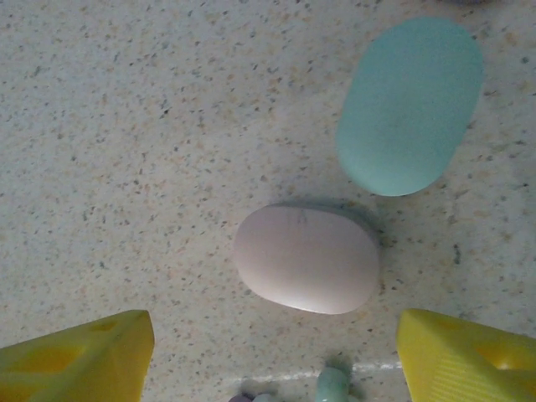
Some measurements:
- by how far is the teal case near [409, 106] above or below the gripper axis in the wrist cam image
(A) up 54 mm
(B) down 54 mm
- A
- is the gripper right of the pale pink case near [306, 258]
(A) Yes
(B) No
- B
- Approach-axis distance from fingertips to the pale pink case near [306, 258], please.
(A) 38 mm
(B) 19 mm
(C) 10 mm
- A
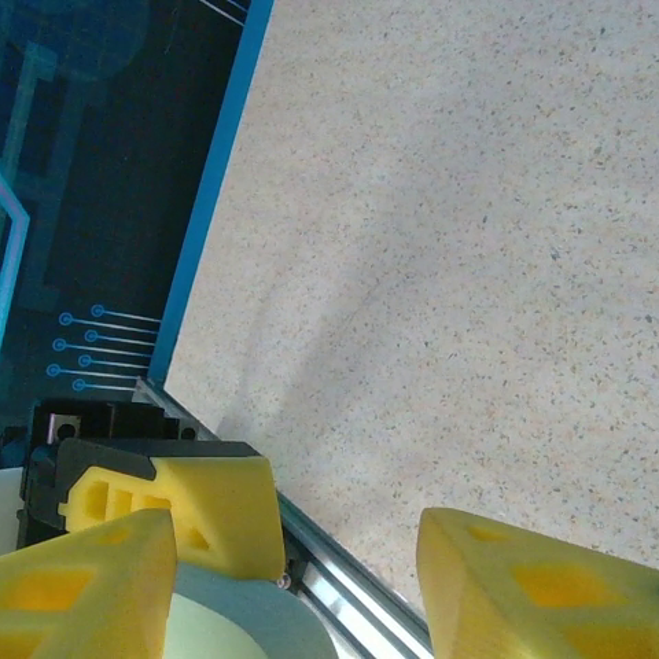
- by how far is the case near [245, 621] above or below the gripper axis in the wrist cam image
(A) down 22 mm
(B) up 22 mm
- A
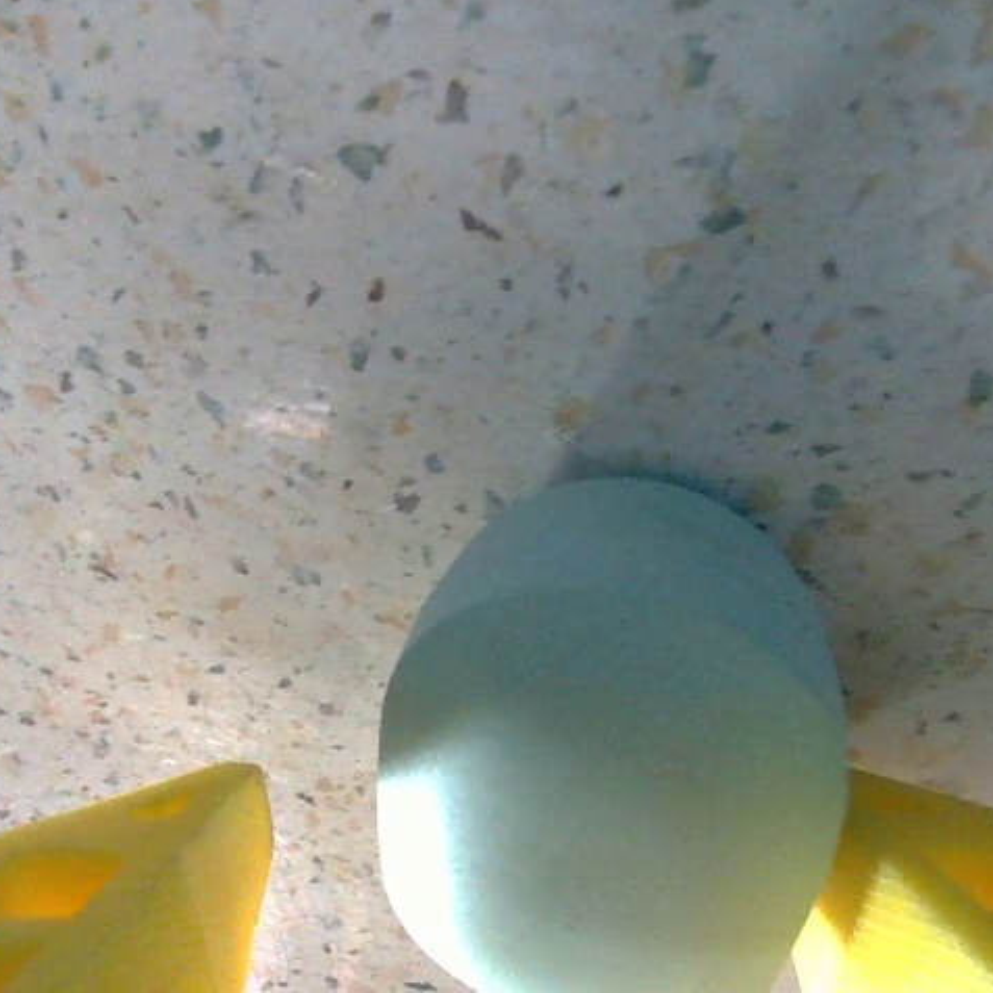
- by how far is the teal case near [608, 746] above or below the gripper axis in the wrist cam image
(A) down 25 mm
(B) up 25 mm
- B
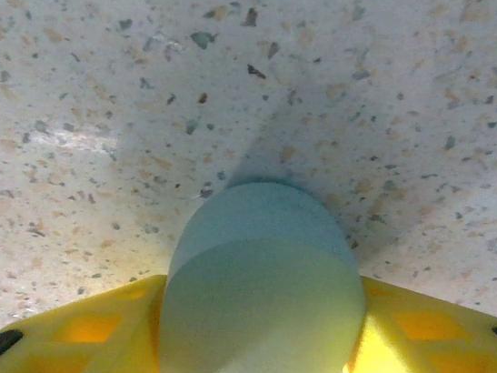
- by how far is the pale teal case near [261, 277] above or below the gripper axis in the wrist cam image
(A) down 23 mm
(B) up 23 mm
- B
